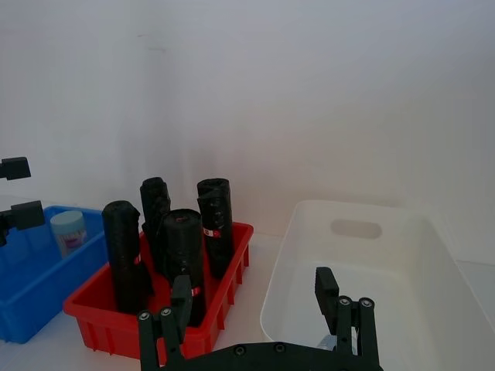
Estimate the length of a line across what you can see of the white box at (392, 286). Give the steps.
Physical size ≈ 18.9 cm
Edge pixels: (378, 339), (412, 212)
Apparent size = √((412 − 378)² + (339 − 212)²) = 131 px
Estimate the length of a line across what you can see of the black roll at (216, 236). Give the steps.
Physical size ≈ 15.8 cm
Edge pixels: (212, 178), (220, 278)
Apparent size = √((220 − 212)² + (278 − 178)²) = 100 px
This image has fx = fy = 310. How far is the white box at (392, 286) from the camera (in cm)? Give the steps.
Depth = focal length × physical size ÷ apparent size = 310 × 18.9 ÷ 131 = 44.7 cm
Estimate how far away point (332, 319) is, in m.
0.138
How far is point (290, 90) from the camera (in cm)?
50.6
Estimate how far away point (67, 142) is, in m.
0.674
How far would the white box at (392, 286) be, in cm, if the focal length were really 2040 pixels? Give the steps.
Depth = focal length × physical size ÷ apparent size = 2040 × 18.9 ÷ 131 = 294.3 cm
